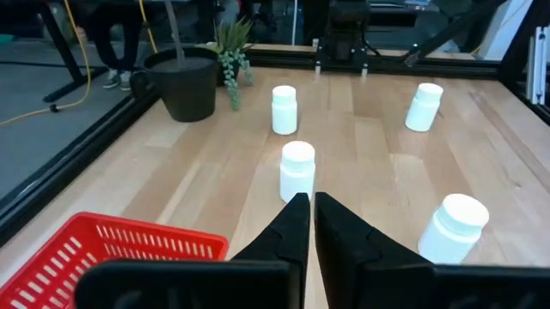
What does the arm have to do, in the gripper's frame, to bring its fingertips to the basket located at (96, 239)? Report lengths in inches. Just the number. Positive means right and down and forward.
[-7.2, 4.2, 4.9]
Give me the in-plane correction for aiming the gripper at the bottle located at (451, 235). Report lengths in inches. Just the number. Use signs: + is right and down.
[5.5, 3.5]
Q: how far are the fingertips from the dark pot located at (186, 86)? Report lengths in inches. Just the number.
14.7
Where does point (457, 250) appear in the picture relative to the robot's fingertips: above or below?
below
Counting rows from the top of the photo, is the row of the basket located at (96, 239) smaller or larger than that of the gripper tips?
larger
